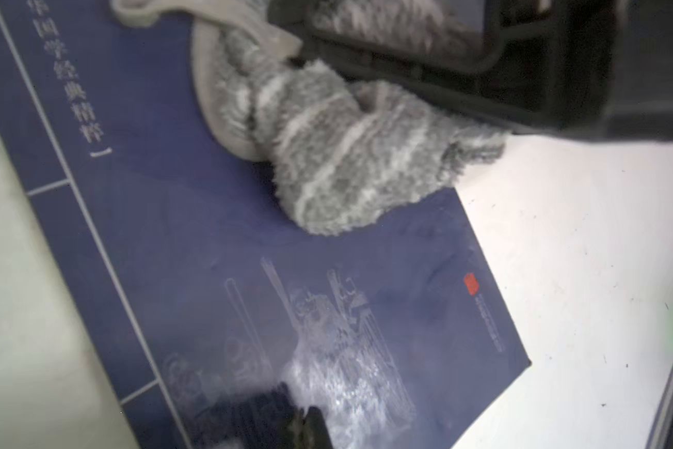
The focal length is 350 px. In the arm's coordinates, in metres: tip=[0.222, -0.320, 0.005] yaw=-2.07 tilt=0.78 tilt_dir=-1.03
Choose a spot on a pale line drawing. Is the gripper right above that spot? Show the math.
Pale line drawing: at (322, 344)
Going straight down, the gripper lands at: (290, 413)
Gap right in the picture ~ 0.011 m
Gap up in the picture ~ 0.018 m
Picture right, in the arm's axes = (cos(yaw), sin(yaw)) = (cos(-2.07), sin(-2.07)) = (-0.479, -0.878)
Picture up, in the arm's axes = (-sin(yaw), cos(yaw)) = (0.878, -0.479)
Move = gap right * picture right + gap up * picture up = 0.011 * (-0.479, -0.878) + 0.018 * (0.878, -0.479) = (0.011, -0.018) m
Goal = tip + move = (0.222, -0.320) + (0.011, -0.018) = (0.233, -0.338) m
Distance to move = sqrt(0.011**2 + (-0.018)**2) = 0.021 m
Lined up (within 0.02 m)? 0.021 >= 0.02, so no
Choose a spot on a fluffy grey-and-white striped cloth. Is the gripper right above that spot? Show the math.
Fluffy grey-and-white striped cloth: at (339, 153)
Going straight down, the gripper lands at: (290, 413)
Gap right in the picture ~ 0.002 m
Gap up in the picture ~ 0.068 m
Picture right, in the arm's axes = (cos(yaw), sin(yaw)) = (cos(-2.07), sin(-2.07)) = (-0.479, -0.878)
Picture up, in the arm's axes = (-sin(yaw), cos(yaw)) = (0.878, -0.479)
Move = gap right * picture right + gap up * picture up = 0.002 * (-0.479, -0.878) + 0.068 * (0.878, -0.479) = (0.059, -0.034) m
Goal = tip + move = (0.222, -0.320) + (0.059, -0.034) = (0.281, -0.354) m
Distance to move = sqrt(0.059**2 + (-0.034)**2) = 0.068 m
Lined up (within 0.02 m)? 0.068 >= 0.02, so no
